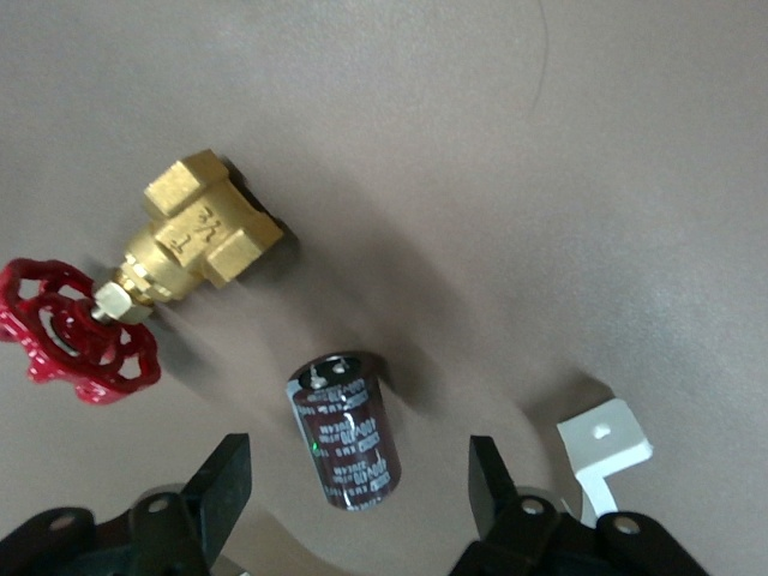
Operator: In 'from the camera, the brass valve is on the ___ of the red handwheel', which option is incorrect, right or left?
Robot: left
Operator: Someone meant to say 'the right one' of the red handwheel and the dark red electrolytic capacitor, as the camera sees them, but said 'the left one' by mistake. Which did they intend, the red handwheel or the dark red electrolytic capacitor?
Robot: the dark red electrolytic capacitor
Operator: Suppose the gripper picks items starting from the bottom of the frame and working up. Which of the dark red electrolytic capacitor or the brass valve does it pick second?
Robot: the brass valve
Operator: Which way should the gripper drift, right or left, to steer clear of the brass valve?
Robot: right
